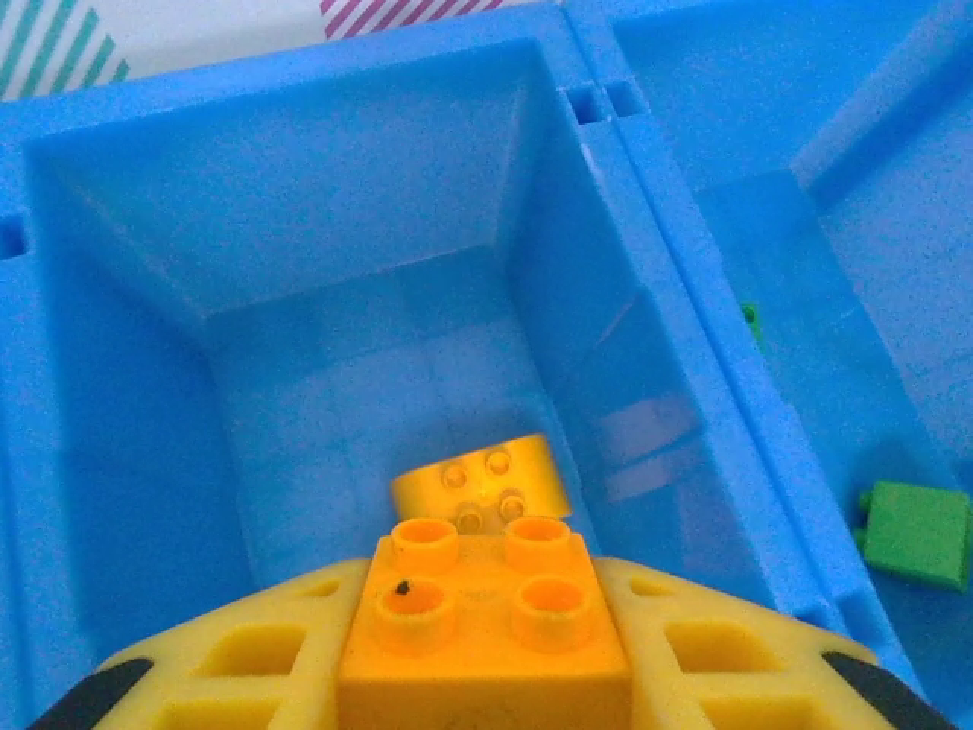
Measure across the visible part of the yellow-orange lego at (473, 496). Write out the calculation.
Real size: about 6.0 cm
Edge pixels: (401, 517), (557, 472)
Apparent size = sqrt((557 - 401)^2 + (517 - 472)^2) = 162 px
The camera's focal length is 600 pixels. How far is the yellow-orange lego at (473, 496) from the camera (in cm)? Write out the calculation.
Depth = focal length * real size / apparent size = 600 * 6.0 / 162 = 22.2 cm
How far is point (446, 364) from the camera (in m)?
0.245
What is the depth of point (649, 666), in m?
0.061
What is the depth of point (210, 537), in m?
0.188
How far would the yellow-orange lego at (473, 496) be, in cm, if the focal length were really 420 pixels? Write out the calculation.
Depth = focal length * real size / apparent size = 420 * 6.0 / 162 = 15.6 cm
